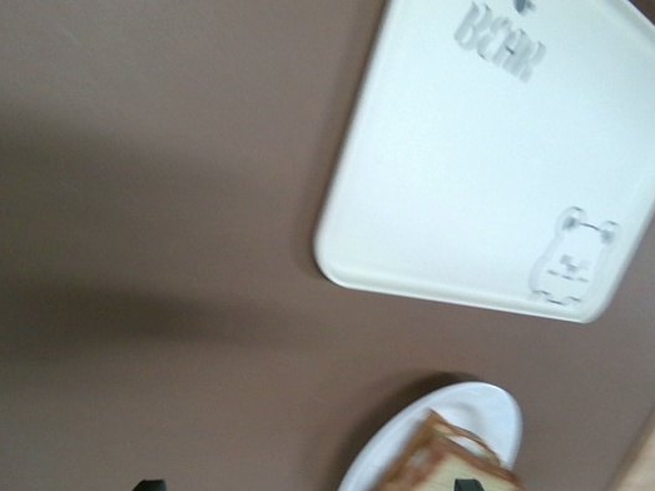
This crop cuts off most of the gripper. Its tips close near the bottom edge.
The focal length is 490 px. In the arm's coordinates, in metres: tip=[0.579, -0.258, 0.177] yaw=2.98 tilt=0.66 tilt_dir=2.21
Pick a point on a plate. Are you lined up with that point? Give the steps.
Plate: at (481, 407)
Where the gripper would land if lowered straight down: (182, 281)
Error right in the image: about 0.255 m
Error up in the image: about -0.200 m
Image right, in the arm's axes = (cos(yaw), sin(yaw)) = (cos(2.98), sin(2.98)) = (-0.987, 0.161)
Image up, in the arm's axes = (-sin(yaw), cos(yaw)) = (-0.161, -0.987)
Move = error right * image right + error up * image up = 0.255 * (-0.987, 0.161) + (-0.200) * (-0.161, -0.987) = (-0.219, 0.238) m
Goal = tip + move = (0.579, -0.258) + (-0.219, 0.238) = (0.360, -0.020) m
Length of the move = sqrt((-0.219)^2 + 0.238^2) = 0.323 m
Lined up (within 0.02 m)? 0.323 >= 0.02, so no
